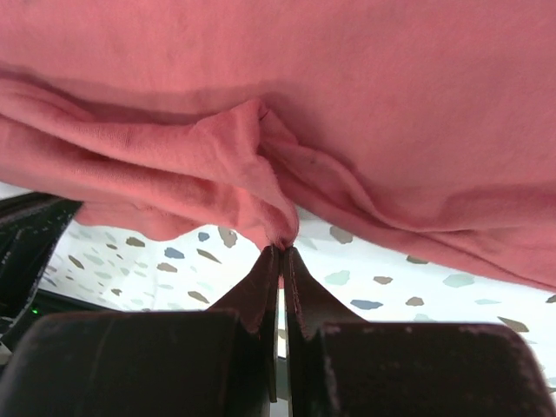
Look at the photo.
How far is point 87,142 from where the picture was taken (inches)?

~5.9 in

What distance separates point 304,224 from point 466,307 (inches)?

~3.9 in

In terms of distance from the camera, does point 466,307 exceed point 533,82?

yes

How do point 443,127 and point 236,306 compare, which is closer to the camera?

point 236,306

